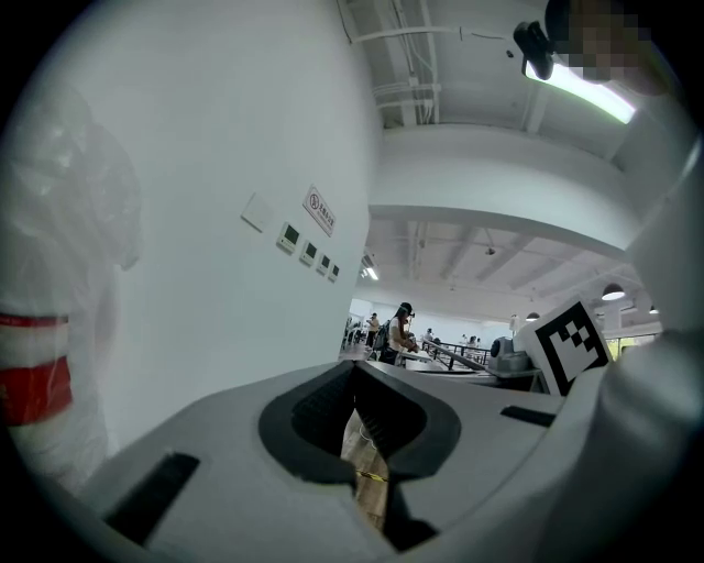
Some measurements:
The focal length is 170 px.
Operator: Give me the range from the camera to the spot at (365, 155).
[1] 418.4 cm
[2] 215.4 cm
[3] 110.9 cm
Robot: 3
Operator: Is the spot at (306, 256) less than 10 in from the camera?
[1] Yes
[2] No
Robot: 2
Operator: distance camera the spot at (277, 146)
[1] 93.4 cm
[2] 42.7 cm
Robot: 2
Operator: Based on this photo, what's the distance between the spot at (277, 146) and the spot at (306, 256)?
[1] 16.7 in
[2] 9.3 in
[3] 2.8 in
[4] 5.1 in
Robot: 1
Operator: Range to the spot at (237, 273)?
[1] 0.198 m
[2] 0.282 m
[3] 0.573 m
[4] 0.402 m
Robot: 4
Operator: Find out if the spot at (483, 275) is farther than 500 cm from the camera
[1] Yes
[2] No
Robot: 2
